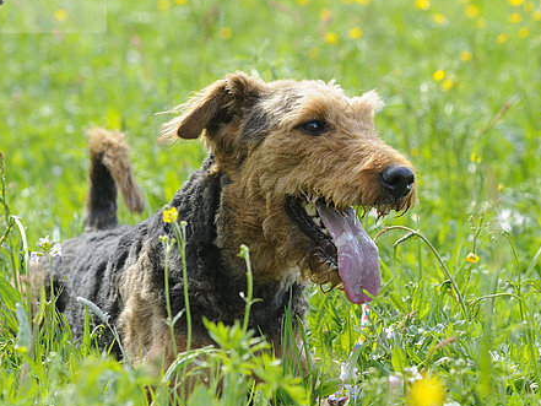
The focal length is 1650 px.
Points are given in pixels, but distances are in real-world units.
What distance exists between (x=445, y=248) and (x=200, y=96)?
2.66 metres

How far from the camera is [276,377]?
477cm

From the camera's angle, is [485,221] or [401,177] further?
[485,221]

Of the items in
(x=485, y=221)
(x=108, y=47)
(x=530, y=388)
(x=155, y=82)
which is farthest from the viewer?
(x=108, y=47)

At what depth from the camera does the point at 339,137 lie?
23.8 feet

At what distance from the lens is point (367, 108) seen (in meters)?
7.87

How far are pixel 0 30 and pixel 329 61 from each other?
7758 millimetres

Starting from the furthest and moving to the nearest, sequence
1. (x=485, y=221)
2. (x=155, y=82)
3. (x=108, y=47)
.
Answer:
(x=108, y=47) > (x=155, y=82) > (x=485, y=221)

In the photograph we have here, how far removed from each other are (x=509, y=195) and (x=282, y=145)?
4.05 meters

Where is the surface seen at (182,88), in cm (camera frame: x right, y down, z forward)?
(-68, -88, 1266)

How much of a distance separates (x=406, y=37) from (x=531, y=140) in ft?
18.7

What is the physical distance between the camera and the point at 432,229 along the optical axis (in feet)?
33.2

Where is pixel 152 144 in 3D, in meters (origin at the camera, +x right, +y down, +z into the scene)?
(-0.85, -0.42, 11.87)

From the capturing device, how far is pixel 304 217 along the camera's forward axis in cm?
720

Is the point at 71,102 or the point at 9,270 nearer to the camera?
the point at 9,270

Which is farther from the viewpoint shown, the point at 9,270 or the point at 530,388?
the point at 9,270

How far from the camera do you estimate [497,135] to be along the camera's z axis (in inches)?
523

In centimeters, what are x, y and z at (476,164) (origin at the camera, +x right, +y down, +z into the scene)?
(131, -24, 1048)

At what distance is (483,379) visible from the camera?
15.3 feet

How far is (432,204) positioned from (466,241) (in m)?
1.41

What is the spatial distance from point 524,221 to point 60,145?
438 cm

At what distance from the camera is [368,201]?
6766 mm

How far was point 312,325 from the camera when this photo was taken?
8.03m
